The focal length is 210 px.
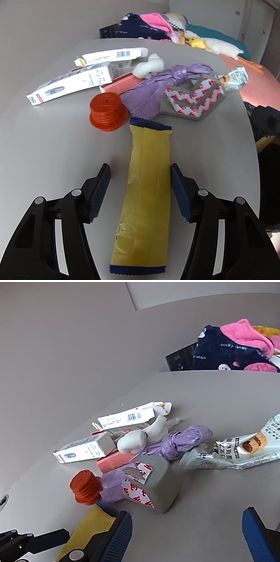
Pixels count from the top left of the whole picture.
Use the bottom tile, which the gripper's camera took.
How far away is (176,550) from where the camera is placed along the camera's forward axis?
0.148 m

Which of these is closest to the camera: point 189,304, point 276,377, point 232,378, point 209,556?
point 209,556

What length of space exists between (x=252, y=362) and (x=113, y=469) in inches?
19.07

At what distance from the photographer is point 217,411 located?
31.0 centimetres

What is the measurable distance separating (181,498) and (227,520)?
0.055 m

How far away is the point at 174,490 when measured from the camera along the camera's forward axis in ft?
0.597

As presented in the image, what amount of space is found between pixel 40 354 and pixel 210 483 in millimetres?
470

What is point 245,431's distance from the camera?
23.8 centimetres

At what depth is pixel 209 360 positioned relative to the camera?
0.616 m

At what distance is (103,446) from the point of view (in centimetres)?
28.9

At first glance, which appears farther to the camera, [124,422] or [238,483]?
[124,422]

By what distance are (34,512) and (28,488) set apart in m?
0.100

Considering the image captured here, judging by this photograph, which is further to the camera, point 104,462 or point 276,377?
point 276,377

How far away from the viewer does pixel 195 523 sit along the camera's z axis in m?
0.164

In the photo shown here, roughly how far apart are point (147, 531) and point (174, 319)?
678 millimetres

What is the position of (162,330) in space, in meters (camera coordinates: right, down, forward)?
(0.059, -0.306, 0.643)

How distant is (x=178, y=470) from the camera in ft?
0.765

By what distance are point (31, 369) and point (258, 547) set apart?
1.728 feet

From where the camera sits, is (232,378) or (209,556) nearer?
(209,556)

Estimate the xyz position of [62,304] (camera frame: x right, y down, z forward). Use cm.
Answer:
(-21.5, -30.9, 45.1)

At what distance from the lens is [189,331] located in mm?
707

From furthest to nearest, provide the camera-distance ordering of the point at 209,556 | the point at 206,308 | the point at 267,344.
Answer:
the point at 206,308 > the point at 267,344 > the point at 209,556

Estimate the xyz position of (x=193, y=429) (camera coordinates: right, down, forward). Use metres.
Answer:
(0.054, 0.007, 0.204)
